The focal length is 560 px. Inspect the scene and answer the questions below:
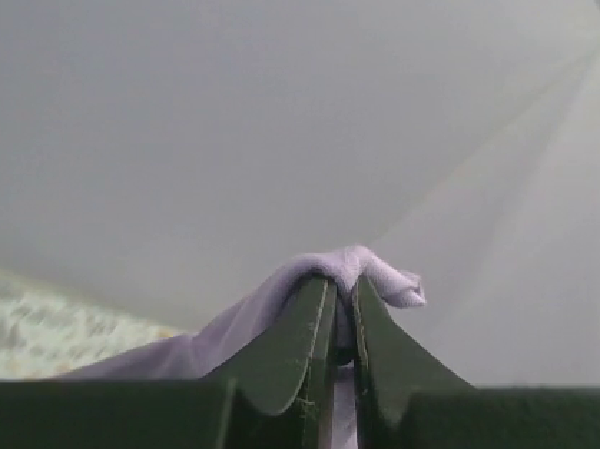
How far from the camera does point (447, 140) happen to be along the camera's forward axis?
1.049 metres

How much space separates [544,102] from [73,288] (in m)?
0.906

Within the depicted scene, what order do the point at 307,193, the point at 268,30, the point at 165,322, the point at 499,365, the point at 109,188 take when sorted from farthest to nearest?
the point at 165,322 → the point at 307,193 → the point at 499,365 → the point at 109,188 → the point at 268,30

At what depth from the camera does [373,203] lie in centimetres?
109.8

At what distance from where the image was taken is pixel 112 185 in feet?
2.810

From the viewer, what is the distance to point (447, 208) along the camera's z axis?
1.092m

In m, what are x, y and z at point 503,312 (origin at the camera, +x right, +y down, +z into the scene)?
(0.351, 0.152, 0.944)

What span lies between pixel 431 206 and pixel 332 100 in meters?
0.351

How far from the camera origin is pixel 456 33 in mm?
880

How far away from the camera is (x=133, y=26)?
70.8cm

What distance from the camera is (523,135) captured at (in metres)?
1.033

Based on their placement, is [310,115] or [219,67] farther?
[310,115]

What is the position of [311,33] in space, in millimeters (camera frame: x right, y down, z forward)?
(17, -273, 797)

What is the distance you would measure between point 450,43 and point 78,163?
23.54 inches

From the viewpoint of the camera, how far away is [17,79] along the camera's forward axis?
70.6cm

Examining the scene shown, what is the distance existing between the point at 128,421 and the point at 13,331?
0.884m

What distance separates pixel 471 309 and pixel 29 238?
28.80 inches

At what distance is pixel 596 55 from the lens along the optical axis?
0.991 m

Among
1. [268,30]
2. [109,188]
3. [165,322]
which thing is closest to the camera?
[268,30]

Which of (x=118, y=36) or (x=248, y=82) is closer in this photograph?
(x=118, y=36)

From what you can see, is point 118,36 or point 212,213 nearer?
point 118,36

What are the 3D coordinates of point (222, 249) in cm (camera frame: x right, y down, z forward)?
(-13.8, 4.5, 103.2)

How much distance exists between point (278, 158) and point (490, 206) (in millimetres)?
411
